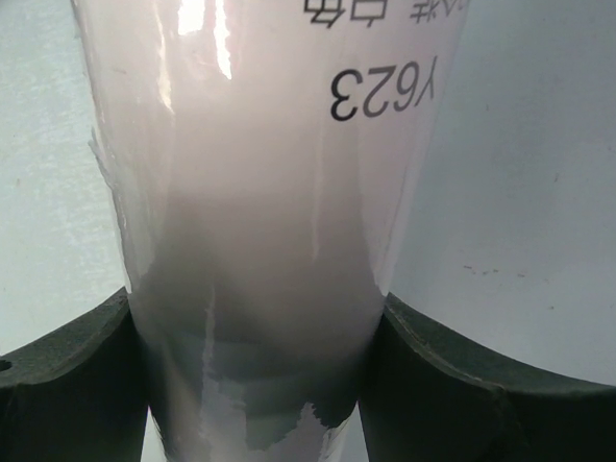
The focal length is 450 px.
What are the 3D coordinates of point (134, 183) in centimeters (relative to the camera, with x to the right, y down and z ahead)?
(-2.9, -0.8, 7.3)

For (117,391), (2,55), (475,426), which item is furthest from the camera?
(2,55)

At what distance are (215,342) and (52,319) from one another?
21.9 cm

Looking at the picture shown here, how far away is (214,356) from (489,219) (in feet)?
0.70

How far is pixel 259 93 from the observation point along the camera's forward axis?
62 millimetres

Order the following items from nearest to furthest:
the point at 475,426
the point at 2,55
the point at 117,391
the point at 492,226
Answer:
the point at 475,426, the point at 117,391, the point at 2,55, the point at 492,226

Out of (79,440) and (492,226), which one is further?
(492,226)

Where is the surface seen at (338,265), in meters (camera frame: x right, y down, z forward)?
(0.005, 0.006, 0.080)

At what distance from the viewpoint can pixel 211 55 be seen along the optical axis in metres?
0.06

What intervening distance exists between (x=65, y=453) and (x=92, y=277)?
0.20 meters

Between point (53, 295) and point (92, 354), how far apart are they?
0.20 m

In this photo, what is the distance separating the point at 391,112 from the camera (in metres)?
0.07

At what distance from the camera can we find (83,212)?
0.24 meters

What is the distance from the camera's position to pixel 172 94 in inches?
2.50

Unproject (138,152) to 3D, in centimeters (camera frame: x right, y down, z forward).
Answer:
(-2.8, -1.3, 7.0)

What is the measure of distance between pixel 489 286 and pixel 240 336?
0.732 feet

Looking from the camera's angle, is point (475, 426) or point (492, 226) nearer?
point (475, 426)

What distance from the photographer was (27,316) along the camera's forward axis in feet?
0.82

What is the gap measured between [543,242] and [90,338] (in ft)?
0.83

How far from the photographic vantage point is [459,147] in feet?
0.81

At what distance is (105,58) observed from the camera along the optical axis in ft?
0.21

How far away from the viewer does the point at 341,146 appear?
0.223 feet

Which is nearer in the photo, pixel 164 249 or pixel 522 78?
pixel 164 249
